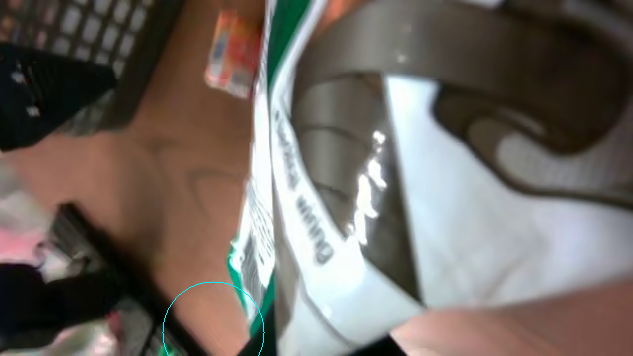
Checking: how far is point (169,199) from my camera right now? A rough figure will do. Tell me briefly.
About 0.43 m.
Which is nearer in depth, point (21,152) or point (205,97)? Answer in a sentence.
Point (205,97) is closer.
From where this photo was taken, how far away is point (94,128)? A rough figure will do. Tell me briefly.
Estimated at 0.45 m.
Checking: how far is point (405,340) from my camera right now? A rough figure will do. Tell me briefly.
0.28 m, roughly.
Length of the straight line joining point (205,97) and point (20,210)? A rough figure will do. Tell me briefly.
Just about 0.50 m.
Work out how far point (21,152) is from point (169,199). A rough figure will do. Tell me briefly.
Just about 0.44 m.
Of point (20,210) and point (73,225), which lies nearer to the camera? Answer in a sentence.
Point (73,225) is closer.
